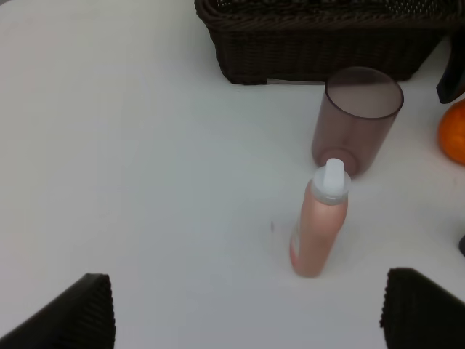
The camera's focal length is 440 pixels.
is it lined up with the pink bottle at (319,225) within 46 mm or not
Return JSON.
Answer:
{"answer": false}
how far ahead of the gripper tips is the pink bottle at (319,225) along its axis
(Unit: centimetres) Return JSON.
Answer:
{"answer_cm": 19.0}
